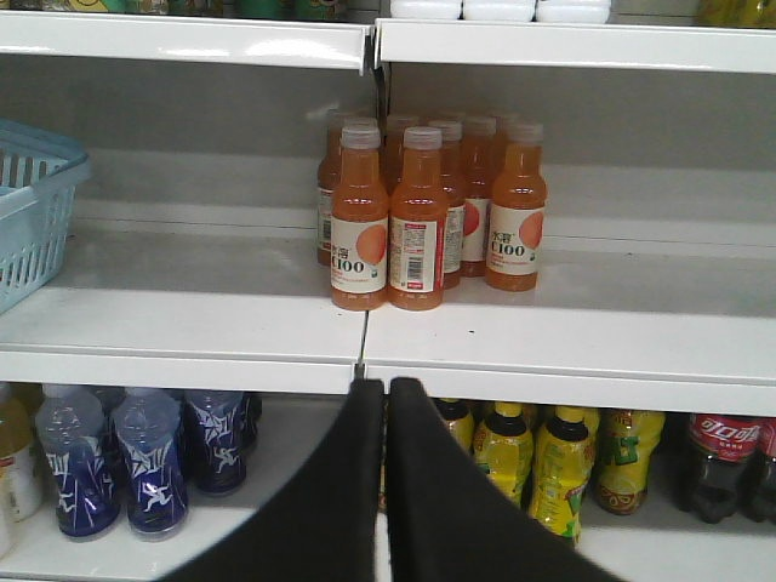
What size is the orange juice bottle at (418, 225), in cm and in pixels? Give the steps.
Real size ~ 19.6 cm
Edges: (416, 309), (421, 128)
Apparent size = sqrt((421 - 416)**2 + (309 - 128)**2) = 181 px
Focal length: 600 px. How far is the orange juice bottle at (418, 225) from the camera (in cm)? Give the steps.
Depth = focal length * real size / apparent size = 600 * 19.6 / 181 = 65.0 cm
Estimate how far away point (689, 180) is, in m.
0.83
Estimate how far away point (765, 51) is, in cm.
44.0
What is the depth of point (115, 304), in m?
0.66
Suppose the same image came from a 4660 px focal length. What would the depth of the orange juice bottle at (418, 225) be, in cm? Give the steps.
Depth = focal length * real size / apparent size = 4660 * 19.6 / 181 = 504.6 cm
